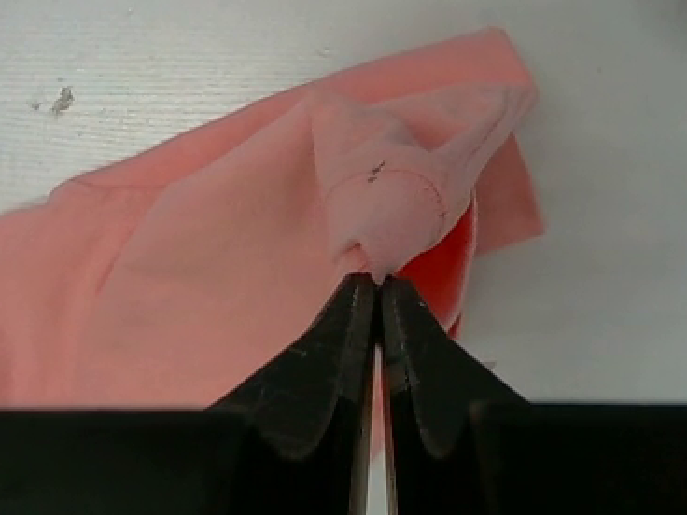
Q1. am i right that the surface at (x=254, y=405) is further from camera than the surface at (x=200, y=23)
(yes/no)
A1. no

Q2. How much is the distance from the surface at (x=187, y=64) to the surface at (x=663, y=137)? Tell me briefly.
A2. The vector from the surface at (x=187, y=64) to the surface at (x=663, y=137) has a length of 22.2cm.

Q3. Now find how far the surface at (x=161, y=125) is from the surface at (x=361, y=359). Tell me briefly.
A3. The estimated distance from the surface at (x=161, y=125) to the surface at (x=361, y=359) is 25.1cm.

